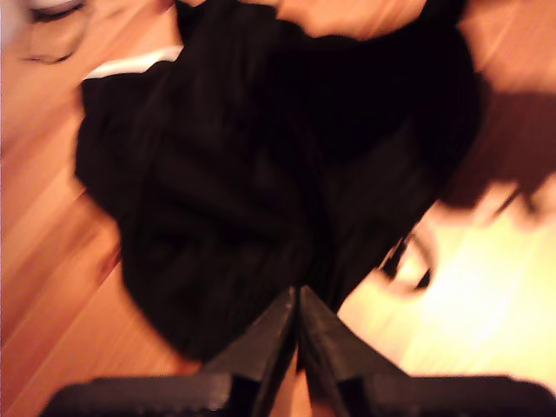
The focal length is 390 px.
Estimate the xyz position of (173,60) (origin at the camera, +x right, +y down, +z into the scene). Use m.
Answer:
(-0.128, -0.175, 0.441)

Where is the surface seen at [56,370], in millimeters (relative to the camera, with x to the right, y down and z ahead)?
(-190, 127, 324)

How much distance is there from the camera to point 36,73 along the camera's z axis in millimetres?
534

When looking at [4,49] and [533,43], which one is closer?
[533,43]

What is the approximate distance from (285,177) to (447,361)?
0.579ft

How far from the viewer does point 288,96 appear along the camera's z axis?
1.168ft

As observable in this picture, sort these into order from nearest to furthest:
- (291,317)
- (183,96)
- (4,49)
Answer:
(291,317) < (183,96) < (4,49)

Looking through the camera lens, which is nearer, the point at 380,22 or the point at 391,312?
the point at 391,312

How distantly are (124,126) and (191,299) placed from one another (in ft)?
0.62

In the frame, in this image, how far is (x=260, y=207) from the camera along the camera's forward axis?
313 mm

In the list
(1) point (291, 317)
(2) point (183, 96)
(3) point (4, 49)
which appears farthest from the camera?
(3) point (4, 49)

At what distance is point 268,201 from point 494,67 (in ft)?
0.73

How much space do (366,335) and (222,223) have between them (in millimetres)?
135

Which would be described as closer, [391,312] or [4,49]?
[391,312]

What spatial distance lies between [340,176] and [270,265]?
0.09 m

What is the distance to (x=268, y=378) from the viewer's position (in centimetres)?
8.1

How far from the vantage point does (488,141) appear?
11.98 inches

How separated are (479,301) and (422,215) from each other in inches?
2.73

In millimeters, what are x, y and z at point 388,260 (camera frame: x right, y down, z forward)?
(72, 31, 280)

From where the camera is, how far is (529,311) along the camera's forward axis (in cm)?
24.5

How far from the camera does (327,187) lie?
0.31m

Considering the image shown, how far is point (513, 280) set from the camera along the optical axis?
0.836 ft

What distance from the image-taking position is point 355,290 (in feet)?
0.92
